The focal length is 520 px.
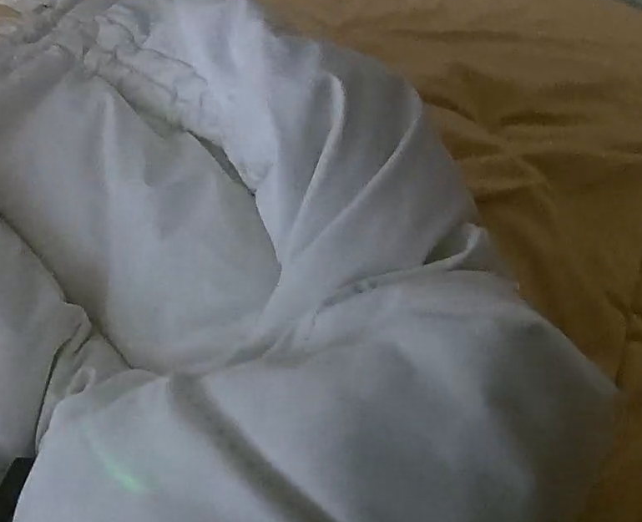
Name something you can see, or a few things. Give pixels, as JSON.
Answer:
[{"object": "large white garment", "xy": [185, 250]}]

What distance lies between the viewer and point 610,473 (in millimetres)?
173

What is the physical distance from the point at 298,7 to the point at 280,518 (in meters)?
0.49

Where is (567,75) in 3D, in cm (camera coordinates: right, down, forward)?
(20.9, -15.3, 36.9)

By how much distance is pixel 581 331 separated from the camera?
0.719 feet

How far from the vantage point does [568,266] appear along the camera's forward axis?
24.4cm

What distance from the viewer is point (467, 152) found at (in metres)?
0.30

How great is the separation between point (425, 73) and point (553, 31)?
0.18m

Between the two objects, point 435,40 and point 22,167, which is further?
point 435,40

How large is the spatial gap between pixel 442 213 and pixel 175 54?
0.13 metres

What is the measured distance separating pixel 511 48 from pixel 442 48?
0.06 m

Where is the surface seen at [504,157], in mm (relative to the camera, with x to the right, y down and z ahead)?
(114, -64, 297)

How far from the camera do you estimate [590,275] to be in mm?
240

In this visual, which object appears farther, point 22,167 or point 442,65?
point 442,65

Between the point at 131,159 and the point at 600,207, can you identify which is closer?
the point at 131,159

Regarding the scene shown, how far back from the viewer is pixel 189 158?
0.17m

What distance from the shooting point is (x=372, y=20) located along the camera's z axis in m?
0.43

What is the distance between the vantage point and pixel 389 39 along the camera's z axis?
0.41m
